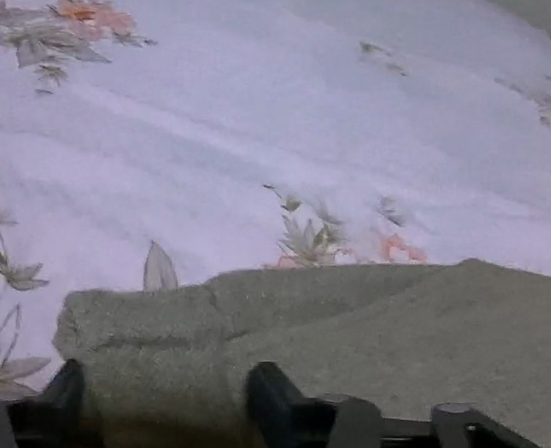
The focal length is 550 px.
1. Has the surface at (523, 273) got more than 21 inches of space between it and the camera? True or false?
False
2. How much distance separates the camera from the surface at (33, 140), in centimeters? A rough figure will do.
Approximately 21 centimeters
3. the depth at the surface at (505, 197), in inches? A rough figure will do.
Approximately 13 inches
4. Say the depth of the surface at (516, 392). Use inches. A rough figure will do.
Approximately 7 inches
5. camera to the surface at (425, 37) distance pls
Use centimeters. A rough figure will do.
Approximately 53 centimeters
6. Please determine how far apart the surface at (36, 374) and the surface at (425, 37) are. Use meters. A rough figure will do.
Approximately 0.51 meters
